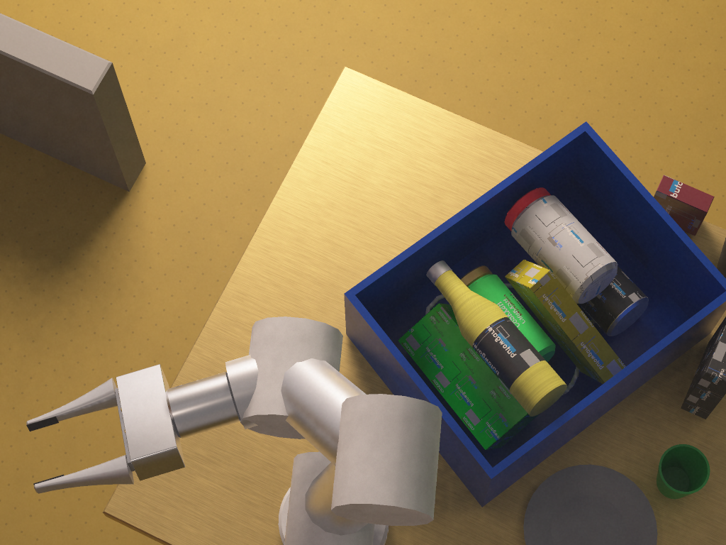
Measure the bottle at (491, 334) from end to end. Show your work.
Real span ≈ 23.7 cm
Endpoints: (432, 265), (552, 404)
Span in the image = √((552 − 432)² + (404 − 265)²) = 184 px
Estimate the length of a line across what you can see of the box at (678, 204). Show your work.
Real span ≈ 7.3 cm
Endpoints: (655, 194), (705, 216)
Span in the image = √((705 − 655)² + (216 − 194)²) = 55 px
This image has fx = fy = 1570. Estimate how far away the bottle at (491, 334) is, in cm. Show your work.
Distance = focal length × real span ÷ span in the image = 1570 × 23.7 ÷ 184 = 202.2 cm
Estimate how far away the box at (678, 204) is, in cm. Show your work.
Distance = focal length × real span ÷ span in the image = 1570 × 7.3 ÷ 55 = 208.4 cm
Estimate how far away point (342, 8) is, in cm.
305.3
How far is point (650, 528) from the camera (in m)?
2.041
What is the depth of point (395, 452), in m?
1.639
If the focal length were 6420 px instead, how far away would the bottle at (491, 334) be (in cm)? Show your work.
Distance = focal length × real span ÷ span in the image = 6420 × 23.7 ÷ 184 = 826.9 cm
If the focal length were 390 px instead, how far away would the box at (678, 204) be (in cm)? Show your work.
Distance = focal length × real span ÷ span in the image = 390 × 7.3 ÷ 55 = 51.8 cm
